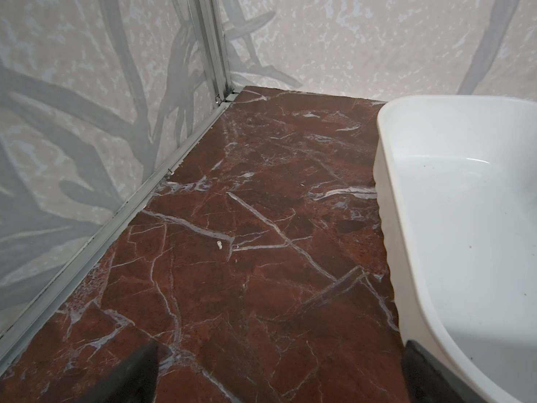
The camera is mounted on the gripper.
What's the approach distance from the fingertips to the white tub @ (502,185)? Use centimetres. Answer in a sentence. The white tub @ (502,185) lies ahead of the gripper tips, along the gripper axis, by 16.7 centimetres.
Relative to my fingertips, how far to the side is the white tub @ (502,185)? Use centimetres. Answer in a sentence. Lining my fingers up with the white tub @ (502,185) takes a sideways move of 22.5 centimetres to the right.
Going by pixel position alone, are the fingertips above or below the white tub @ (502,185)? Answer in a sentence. In the photo, the fingertips are below the white tub @ (502,185).
